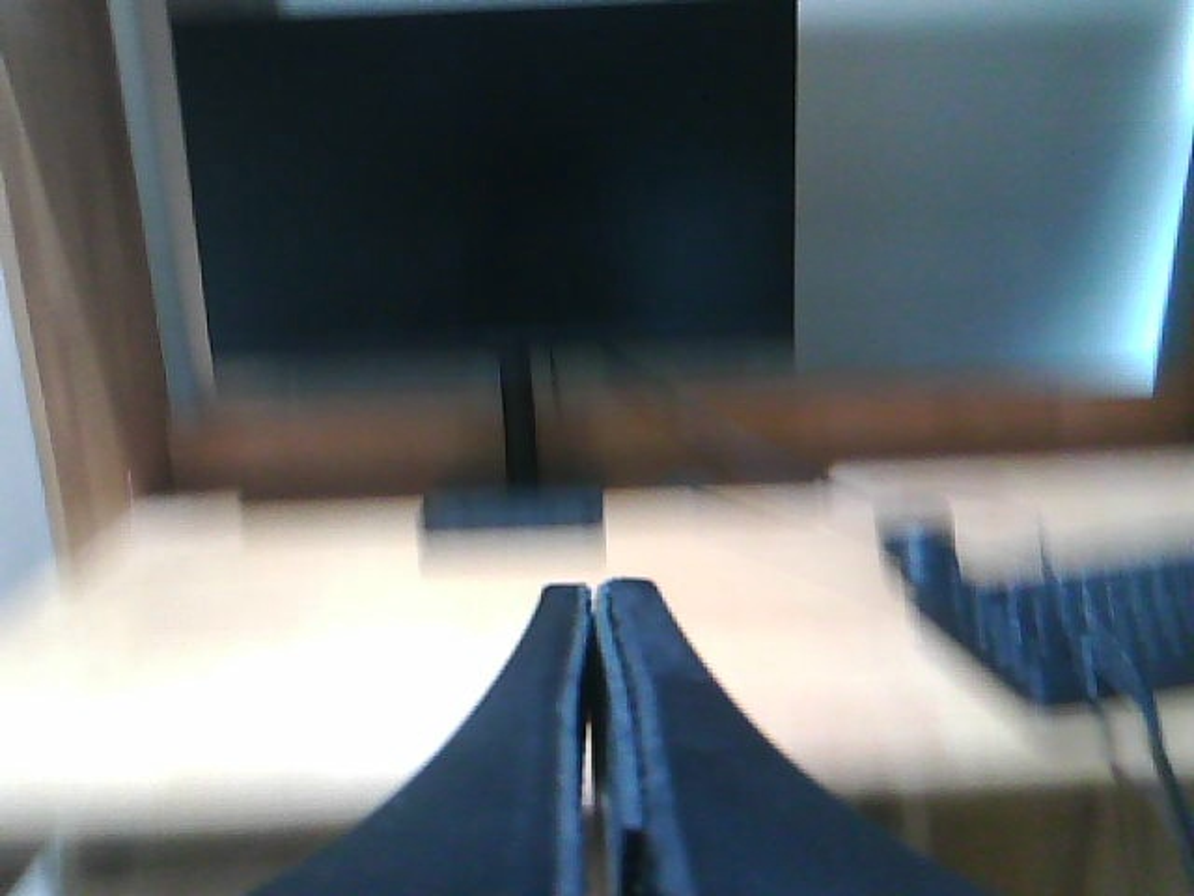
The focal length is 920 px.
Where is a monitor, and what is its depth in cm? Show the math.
Pixel: (497, 185)
Endpoints: (192, 183), (793, 177)
Apparent span = sqrt((793 - 192)^2 + (183 - 177)^2) = 601 px
Physical span: about 54.4 cm
Distance = focal length * physical span / apparent span = 920 * 54.4 / 601 = 83.3 cm
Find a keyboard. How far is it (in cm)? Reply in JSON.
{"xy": [1045, 609], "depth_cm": 61.9}
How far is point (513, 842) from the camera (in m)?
0.063
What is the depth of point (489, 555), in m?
0.814
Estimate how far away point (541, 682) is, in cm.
8.9
